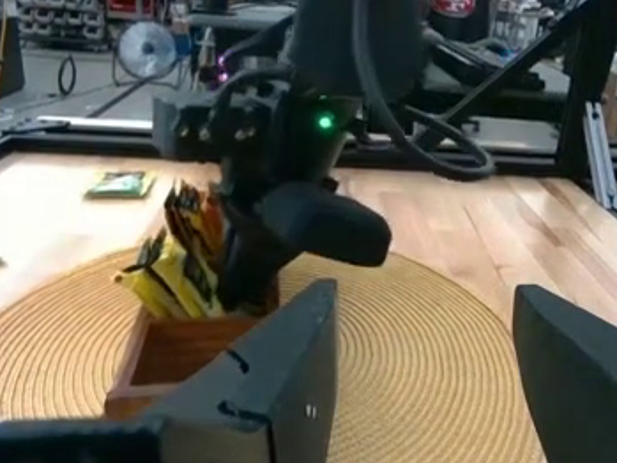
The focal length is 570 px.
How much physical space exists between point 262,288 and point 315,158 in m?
0.098

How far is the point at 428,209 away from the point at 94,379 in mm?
332

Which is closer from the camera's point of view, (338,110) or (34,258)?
(338,110)

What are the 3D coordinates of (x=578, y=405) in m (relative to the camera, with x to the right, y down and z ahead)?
(0.038, 0.024, 0.077)

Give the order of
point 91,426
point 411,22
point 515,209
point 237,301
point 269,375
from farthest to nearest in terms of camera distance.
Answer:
point 515,209, point 237,301, point 411,22, point 269,375, point 91,426

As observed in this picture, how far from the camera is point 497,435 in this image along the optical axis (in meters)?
0.295

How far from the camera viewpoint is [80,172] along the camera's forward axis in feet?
1.941

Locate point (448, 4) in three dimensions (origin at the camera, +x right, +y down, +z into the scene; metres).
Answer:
(0.285, -0.463, 1.118)

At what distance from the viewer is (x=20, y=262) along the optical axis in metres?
0.441

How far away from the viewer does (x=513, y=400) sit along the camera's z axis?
1.047ft

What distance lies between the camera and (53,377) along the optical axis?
333 millimetres

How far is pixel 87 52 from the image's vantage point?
399.2cm

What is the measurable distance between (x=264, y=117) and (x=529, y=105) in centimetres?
59.8

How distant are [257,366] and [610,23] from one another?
712 mm

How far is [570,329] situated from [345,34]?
20.0cm

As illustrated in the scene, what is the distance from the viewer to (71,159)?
2.021 feet

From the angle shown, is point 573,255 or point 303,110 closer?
point 303,110

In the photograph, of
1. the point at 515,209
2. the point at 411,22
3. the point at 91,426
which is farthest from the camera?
the point at 515,209

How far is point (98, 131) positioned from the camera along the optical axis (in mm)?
680

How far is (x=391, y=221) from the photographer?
0.519 metres

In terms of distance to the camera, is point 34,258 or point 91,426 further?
point 34,258

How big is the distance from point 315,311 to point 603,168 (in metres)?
0.642

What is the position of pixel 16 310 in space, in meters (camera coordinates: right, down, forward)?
(-0.182, 0.049, 0.388)
